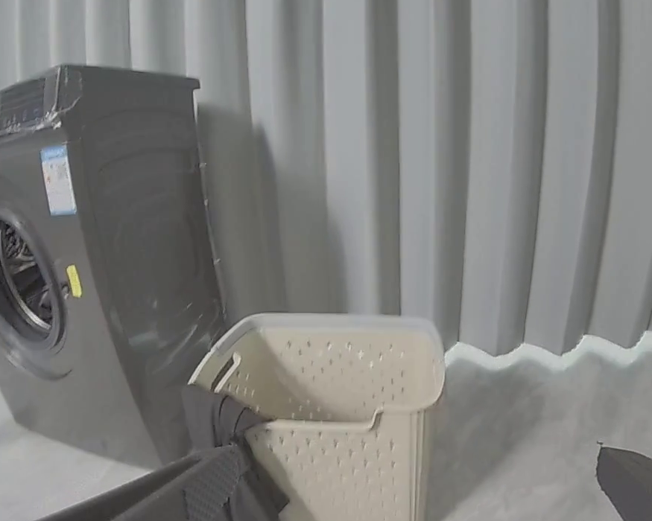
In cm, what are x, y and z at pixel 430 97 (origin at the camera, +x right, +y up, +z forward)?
(24.9, 41.1, 89.4)

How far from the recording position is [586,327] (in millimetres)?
1030

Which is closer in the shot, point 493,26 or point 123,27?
point 493,26

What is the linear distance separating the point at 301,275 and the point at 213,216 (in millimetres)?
308

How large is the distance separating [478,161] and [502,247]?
0.806ft

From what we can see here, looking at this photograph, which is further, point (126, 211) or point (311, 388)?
point (311, 388)

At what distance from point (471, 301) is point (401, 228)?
0.304m

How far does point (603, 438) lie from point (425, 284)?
627 millimetres

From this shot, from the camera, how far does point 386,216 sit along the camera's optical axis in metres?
1.052

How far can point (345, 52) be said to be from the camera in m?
0.936

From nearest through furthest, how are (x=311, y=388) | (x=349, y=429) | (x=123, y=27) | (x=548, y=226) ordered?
(x=349, y=429) → (x=311, y=388) → (x=548, y=226) → (x=123, y=27)

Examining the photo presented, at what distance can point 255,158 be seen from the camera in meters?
1.141

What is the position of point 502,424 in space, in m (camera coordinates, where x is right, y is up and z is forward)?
(0.424, -0.415, 0.848)

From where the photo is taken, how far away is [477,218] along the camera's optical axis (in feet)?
3.279

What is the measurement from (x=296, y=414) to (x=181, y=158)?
63.3 centimetres

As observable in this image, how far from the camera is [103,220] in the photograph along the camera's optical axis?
0.664 metres

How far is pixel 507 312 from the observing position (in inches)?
40.66

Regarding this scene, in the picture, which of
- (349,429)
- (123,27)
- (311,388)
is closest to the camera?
(349,429)

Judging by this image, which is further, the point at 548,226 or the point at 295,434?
the point at 548,226

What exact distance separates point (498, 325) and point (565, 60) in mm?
762

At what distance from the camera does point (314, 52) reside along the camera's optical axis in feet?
3.247

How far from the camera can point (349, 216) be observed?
109.4 cm

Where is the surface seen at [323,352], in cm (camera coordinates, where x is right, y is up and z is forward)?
(-0.7, -18.2, 76.6)
